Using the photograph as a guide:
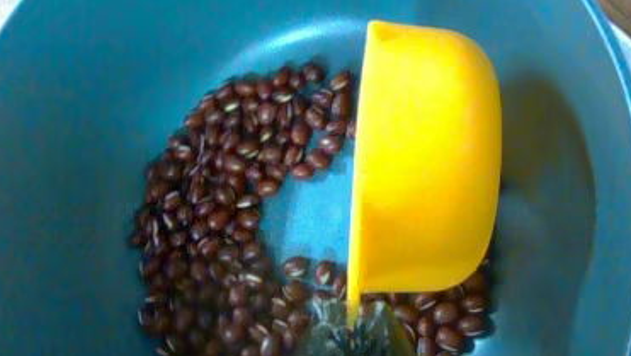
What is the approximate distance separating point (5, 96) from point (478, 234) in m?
0.12

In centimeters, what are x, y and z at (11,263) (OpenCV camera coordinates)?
(-7.9, 2.2, 15.3)

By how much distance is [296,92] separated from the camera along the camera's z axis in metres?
0.18

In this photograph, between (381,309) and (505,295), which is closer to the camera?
(381,309)

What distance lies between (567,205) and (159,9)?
126 millimetres

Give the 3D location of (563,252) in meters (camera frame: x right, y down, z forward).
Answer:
(0.063, 0.019, 0.137)

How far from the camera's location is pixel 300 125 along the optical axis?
0.18 metres

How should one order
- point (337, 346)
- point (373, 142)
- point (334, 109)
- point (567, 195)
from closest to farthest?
point (337, 346) < point (373, 142) < point (567, 195) < point (334, 109)

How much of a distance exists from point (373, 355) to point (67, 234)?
122 mm

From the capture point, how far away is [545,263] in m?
0.14

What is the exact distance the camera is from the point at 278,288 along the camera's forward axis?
0.570 feet

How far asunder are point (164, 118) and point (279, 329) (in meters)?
0.08

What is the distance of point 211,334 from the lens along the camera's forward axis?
0.17m

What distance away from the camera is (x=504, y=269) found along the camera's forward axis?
0.499ft

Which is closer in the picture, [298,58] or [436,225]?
[436,225]

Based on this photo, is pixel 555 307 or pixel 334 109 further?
pixel 334 109

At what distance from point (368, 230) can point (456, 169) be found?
0.83 inches

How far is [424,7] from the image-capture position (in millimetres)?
160

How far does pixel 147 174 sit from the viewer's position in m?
0.19

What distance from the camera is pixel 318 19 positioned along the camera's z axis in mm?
177

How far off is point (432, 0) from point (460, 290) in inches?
3.28

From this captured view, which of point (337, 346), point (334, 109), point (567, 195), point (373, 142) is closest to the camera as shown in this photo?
point (337, 346)

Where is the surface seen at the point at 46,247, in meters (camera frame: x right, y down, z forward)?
(-0.074, 0.019, 0.163)
